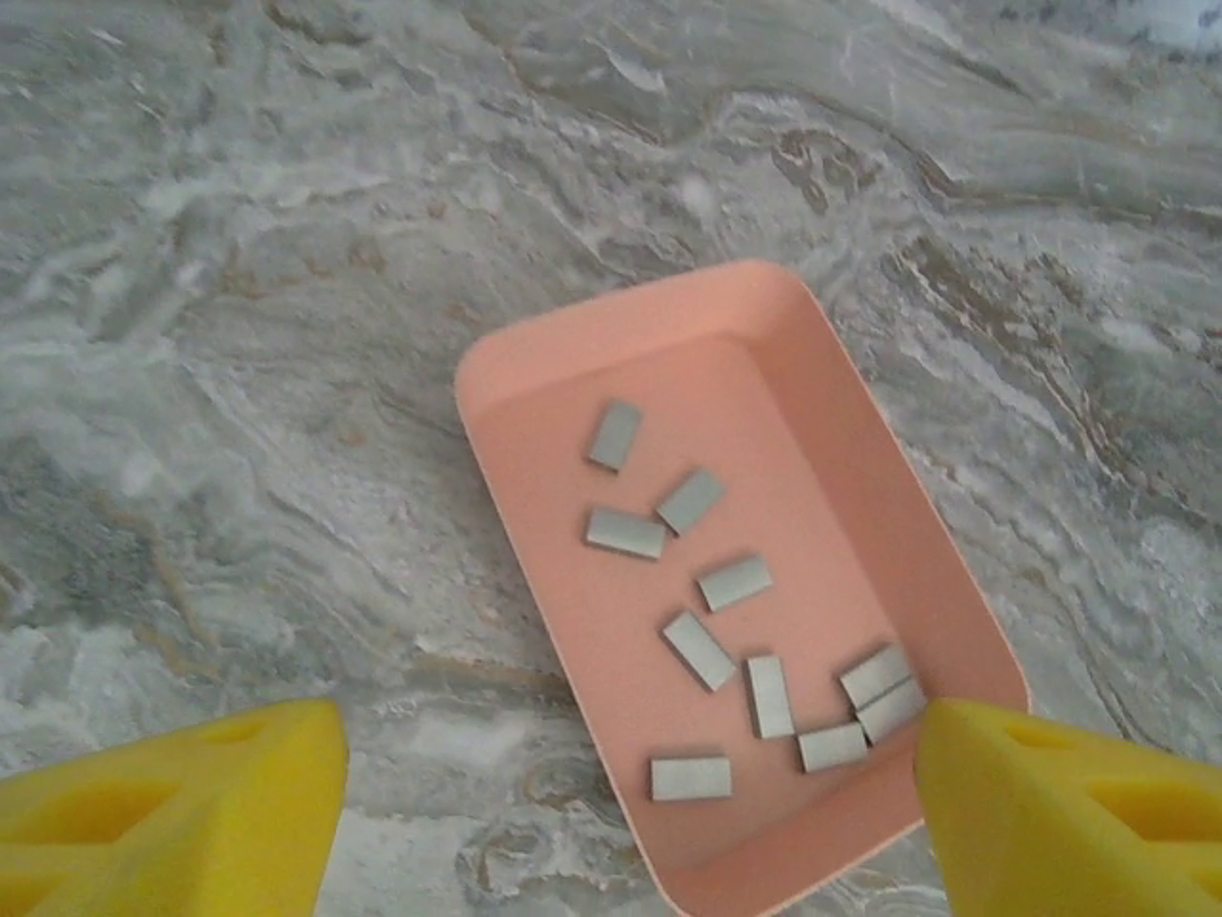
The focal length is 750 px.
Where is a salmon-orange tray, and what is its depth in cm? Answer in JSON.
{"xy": [535, 384], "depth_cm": 27.1}
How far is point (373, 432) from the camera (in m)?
0.26
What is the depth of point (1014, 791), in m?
0.07
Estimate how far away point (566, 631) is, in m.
0.25
